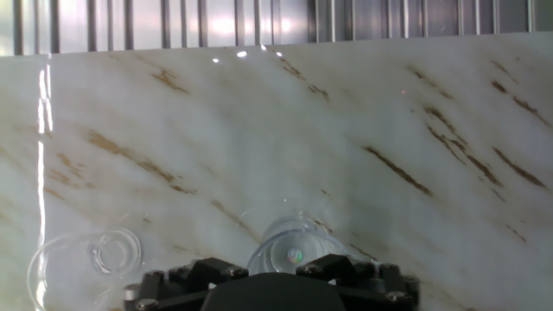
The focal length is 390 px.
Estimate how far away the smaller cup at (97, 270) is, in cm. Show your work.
True size ≈ 12.2 cm
Opposite edges: (27, 277), (139, 266)
Apparent size = sqrt((139 - 27)^2 + (277 - 266)^2) = 113 px
Distance from the camera = focal length * true size / apparent size = 390 * 12.2 / 113 = 42.1 cm
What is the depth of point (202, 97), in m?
0.43
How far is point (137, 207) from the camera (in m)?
0.42
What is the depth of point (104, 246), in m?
0.42
